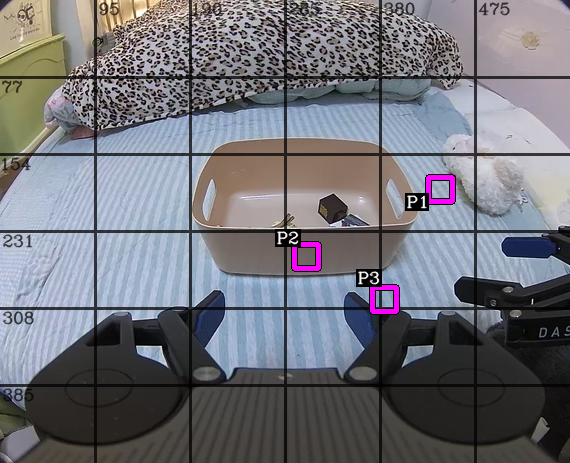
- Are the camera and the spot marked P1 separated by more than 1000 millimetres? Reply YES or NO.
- NO
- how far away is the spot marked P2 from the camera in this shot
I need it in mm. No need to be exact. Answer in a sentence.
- From the viewpoint of this photo, the spot marked P2 is 332 millimetres away.
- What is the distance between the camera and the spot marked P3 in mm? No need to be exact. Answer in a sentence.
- Measured from the camera, the spot marked P3 is 351 millimetres away.
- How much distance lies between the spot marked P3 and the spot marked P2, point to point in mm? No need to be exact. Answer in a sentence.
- Measured point to point, the spot marked P3 and the spot marked P2 are 132 millimetres apart.
